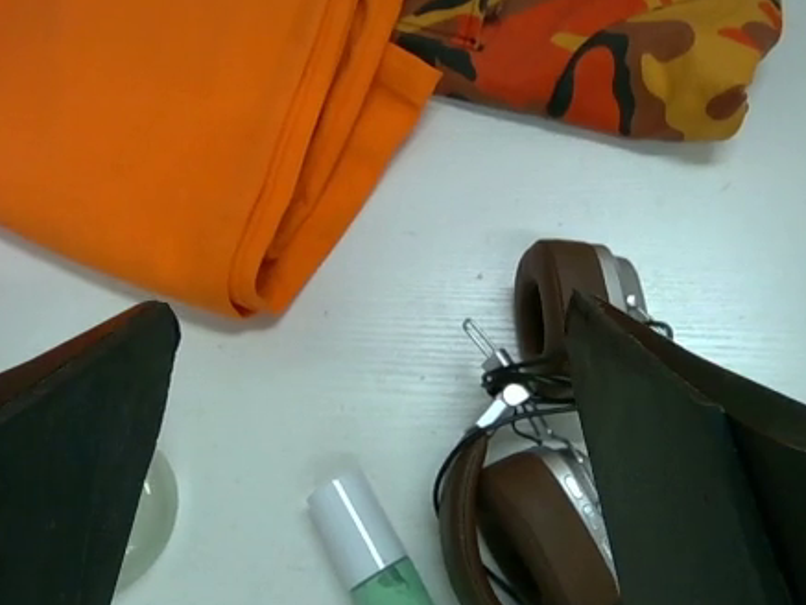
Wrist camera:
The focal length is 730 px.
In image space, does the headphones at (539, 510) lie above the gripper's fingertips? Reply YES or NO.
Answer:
NO.
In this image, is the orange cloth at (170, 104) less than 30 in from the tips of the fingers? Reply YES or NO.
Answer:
YES.
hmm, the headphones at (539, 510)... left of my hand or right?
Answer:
right
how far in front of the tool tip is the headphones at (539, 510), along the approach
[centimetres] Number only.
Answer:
1.5
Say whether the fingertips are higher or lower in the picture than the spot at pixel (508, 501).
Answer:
Higher.
